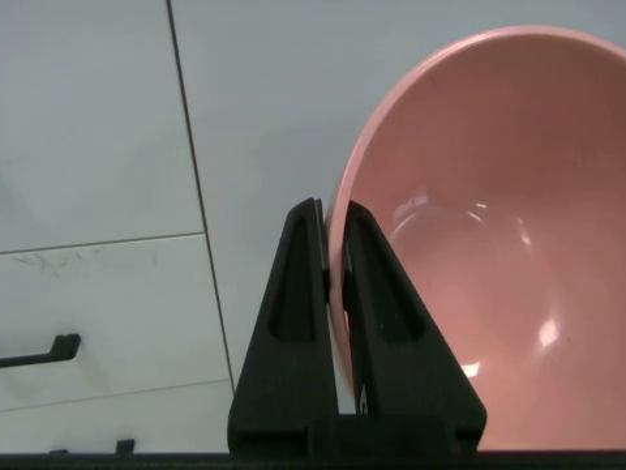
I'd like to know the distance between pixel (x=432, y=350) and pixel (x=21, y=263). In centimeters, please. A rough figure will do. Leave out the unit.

36

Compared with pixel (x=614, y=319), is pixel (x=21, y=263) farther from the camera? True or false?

true

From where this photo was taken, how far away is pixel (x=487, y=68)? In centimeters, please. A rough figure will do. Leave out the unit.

13

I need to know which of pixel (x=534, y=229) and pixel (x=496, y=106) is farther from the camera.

pixel (x=534, y=229)

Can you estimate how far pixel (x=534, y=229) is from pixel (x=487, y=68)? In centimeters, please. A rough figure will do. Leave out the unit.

8

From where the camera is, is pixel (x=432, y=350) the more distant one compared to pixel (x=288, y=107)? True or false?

false

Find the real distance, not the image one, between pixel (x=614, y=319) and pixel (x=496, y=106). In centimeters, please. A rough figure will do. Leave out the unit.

9

